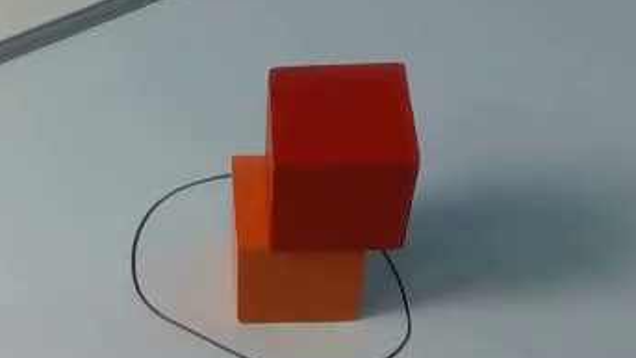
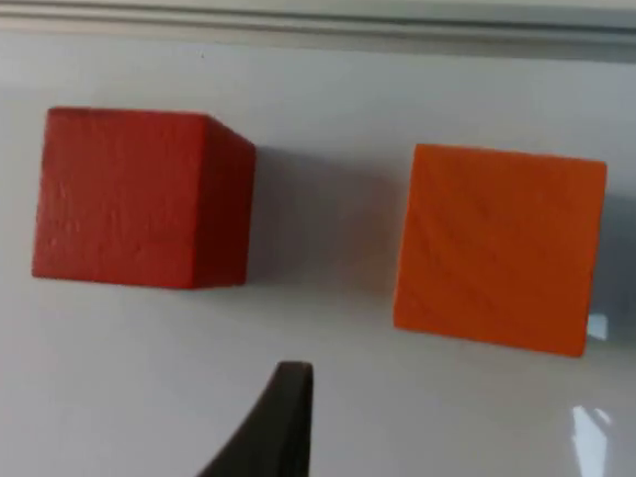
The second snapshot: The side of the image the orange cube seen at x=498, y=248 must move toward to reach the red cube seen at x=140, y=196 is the left.
